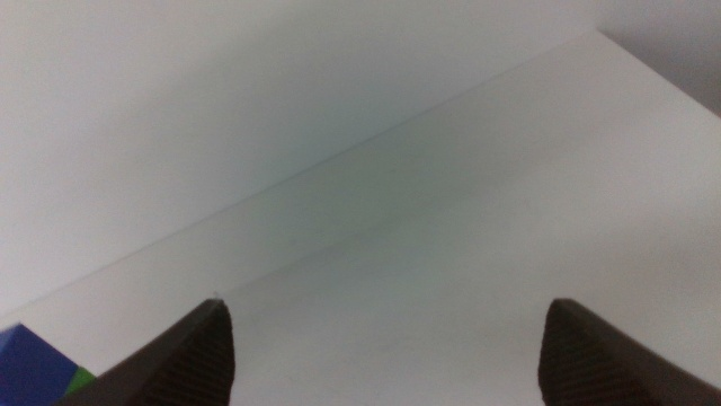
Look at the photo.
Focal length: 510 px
Prompt: The blue cube seen at (33, 367) closer than 0.49m to the fingertips? Write 1 for yes and 0 for no.
Response: 1

